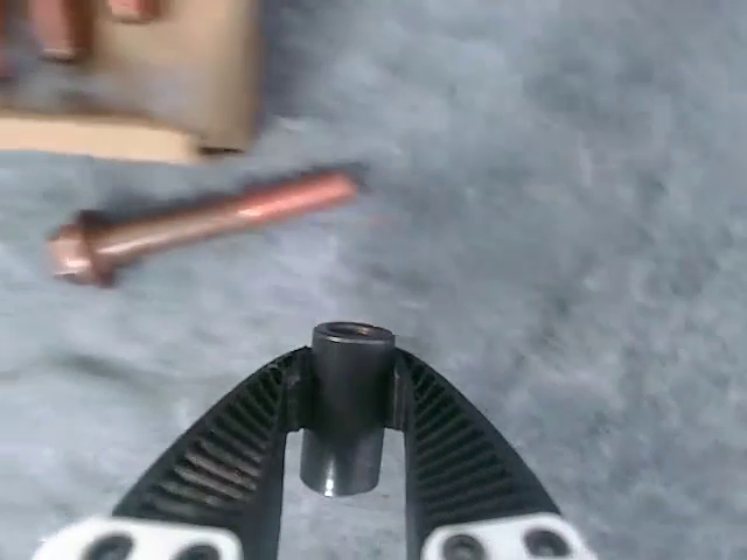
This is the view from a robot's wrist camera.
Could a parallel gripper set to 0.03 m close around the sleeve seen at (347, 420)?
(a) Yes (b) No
(a) Yes
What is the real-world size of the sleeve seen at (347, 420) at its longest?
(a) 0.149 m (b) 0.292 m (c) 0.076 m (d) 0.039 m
(d) 0.039 m
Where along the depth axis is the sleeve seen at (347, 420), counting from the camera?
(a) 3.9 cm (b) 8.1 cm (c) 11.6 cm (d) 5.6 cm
(c) 11.6 cm
